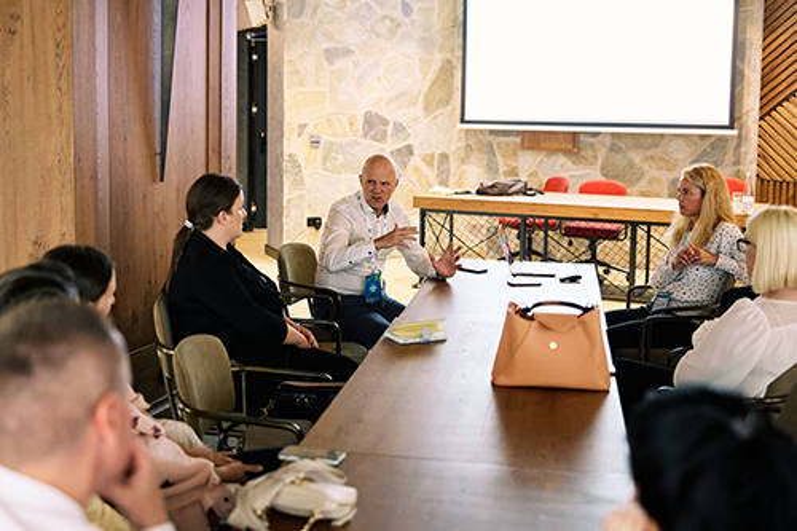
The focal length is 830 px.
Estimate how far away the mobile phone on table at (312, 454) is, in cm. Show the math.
Edges: (278, 452), (344, 459)
True size ~ 15.0 cm
Size in pixels = sqrt((344 - 278)**2 + (459 - 452)**2) = 66 px
Depth = focal length * true size / size in pixels = 830 * 15.0 / 66 = 188.6 cm
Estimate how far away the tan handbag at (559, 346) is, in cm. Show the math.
Edges: (490, 373), (612, 373)
True size ~ 35.8 cm
Size in pixels = 612 - 490 = 122 px
Depth = focal length * true size / size in pixels = 830 * 35.8 / 122 = 243.6 cm
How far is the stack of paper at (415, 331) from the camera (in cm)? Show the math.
Edges: (384, 335), (444, 329)
True size ~ 22.1 cm
Size in pixels = sqrt((444 - 384)**2 + (335 - 329)**2) = 60 px
Depth = focal length * true size / size in pixels = 830 * 22.1 / 60 = 305.7 cm
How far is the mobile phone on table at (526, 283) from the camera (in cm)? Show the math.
Edges: (506, 283), (541, 283)
True size ~ 18.5 cm
Size in pixels = 541 - 506 = 35 px
Depth = focal length * true size / size in pixels = 830 * 18.5 / 35 = 438.7 cm
